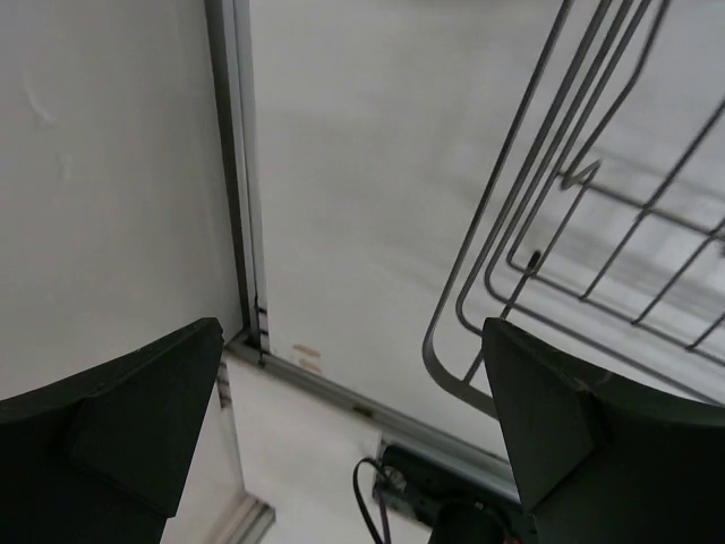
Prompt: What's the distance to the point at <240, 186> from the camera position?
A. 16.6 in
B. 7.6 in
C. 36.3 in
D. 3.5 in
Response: A.

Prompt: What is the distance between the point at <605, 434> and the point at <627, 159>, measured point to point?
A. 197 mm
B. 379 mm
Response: A.

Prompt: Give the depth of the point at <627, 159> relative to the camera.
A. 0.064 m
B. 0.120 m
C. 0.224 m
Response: C.

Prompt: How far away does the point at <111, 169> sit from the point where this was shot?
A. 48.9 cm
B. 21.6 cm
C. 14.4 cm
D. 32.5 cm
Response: D.

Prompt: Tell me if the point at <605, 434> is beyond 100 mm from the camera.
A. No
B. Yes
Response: A.

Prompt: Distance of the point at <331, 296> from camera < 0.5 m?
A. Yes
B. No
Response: A.

